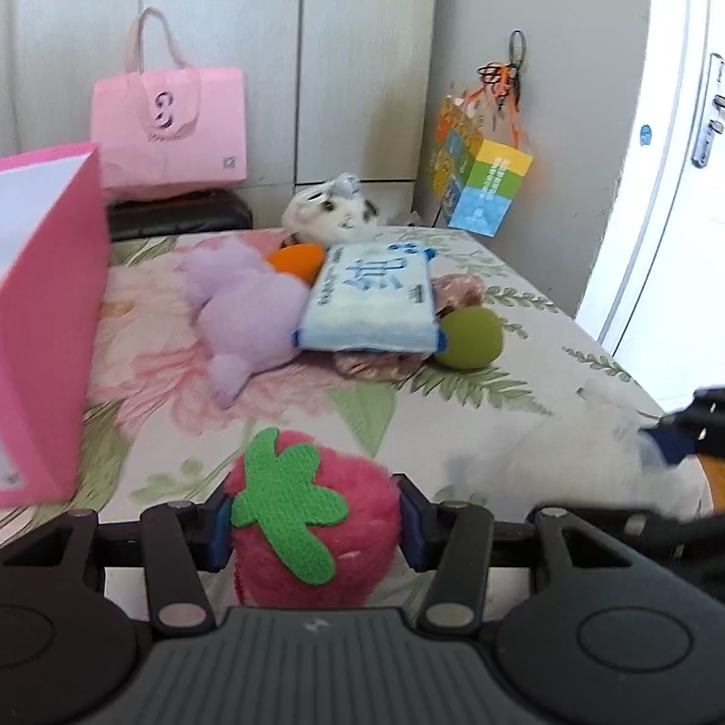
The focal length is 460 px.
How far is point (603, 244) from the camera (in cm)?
59.2
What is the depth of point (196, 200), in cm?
85.4
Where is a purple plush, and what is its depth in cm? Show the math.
Pixel: (251, 307)
Endpoints: (199, 330), (307, 300)
Span in the image = √((307 − 199)² + (330 − 300)²) = 112 px
True span ≈ 6.7 cm
Depth = focal length × true span / span in the image = 460 × 6.7 / 112 = 27.5 cm
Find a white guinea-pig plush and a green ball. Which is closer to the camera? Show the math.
White guinea-pig plush: at (333, 213), depth ≈ 34.1 cm
Green ball: at (472, 329), depth ≈ 26.5 cm
Comparison: 26.5 < 34.1
Closer: green ball
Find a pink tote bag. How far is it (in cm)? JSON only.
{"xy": [170, 131], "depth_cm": 76.3}
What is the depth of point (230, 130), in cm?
79.0
